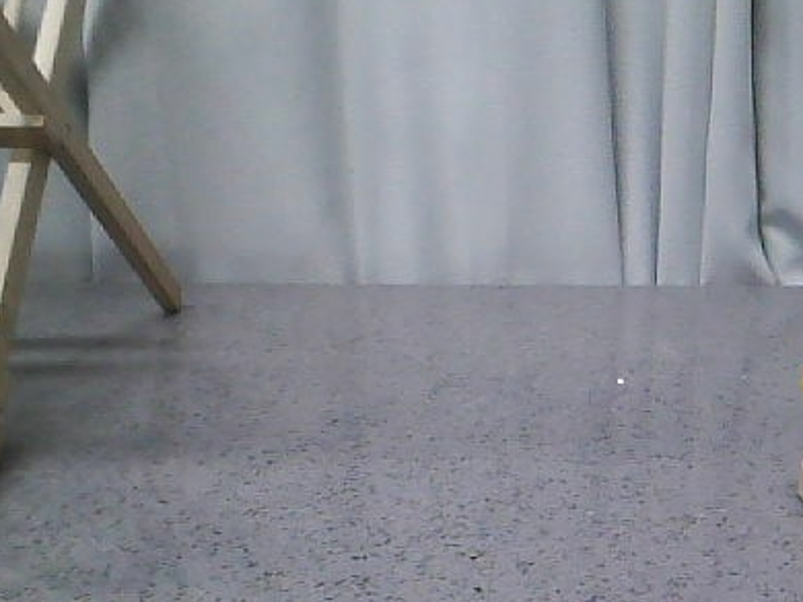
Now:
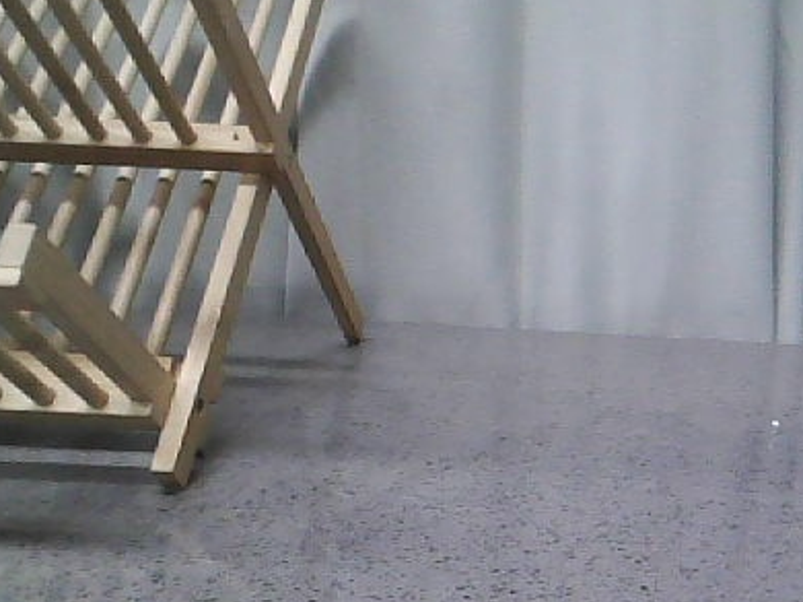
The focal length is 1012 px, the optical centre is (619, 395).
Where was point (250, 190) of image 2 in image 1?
[22, 168]
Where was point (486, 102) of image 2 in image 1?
[298, 41]
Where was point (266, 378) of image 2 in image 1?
[71, 363]
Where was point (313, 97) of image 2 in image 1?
[101, 44]
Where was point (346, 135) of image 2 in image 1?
[143, 82]
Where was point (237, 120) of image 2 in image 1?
[0, 90]
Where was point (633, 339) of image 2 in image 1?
[477, 289]
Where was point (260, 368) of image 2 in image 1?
[64, 350]
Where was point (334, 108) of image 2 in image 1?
[125, 53]
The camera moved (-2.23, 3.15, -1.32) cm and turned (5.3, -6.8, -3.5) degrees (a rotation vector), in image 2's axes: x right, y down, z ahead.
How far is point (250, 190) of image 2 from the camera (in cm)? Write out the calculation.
In image 1: (22, 168)
Lens distortion: too large to triangulate
Estimated depth ≈ 52.7 cm
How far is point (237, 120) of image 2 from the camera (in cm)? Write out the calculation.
In image 1: (0, 90)
Lens distortion: too large to triangulate
Estimated depth ≈ 56.8 cm
